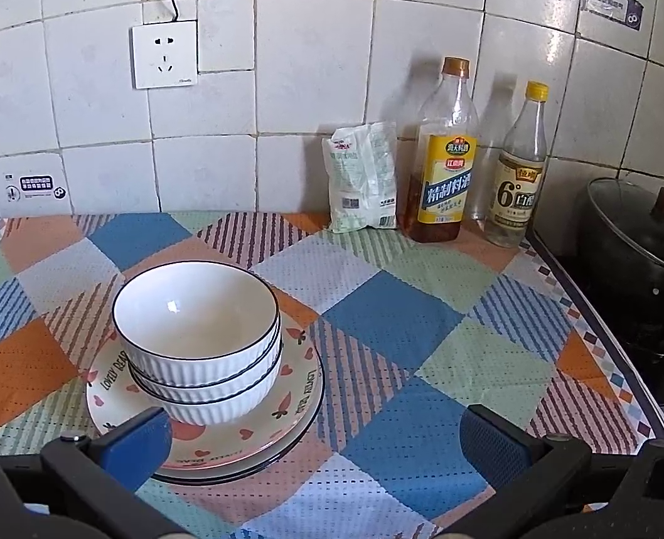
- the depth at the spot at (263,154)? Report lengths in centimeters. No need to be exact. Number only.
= 70
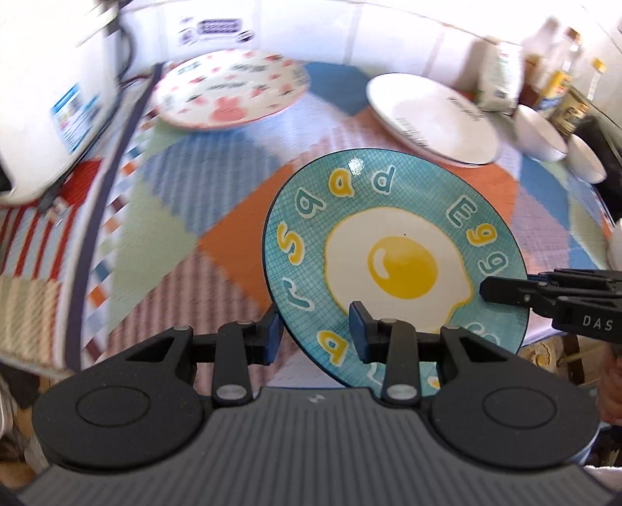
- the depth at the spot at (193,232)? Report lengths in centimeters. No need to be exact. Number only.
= 24
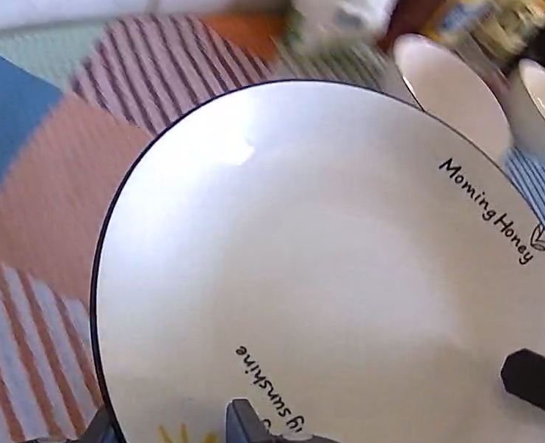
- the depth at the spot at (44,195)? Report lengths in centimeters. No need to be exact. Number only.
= 27
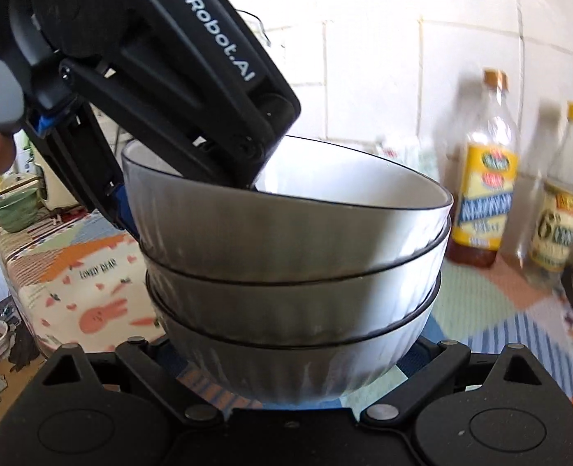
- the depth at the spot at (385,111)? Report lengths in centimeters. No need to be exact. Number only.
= 46
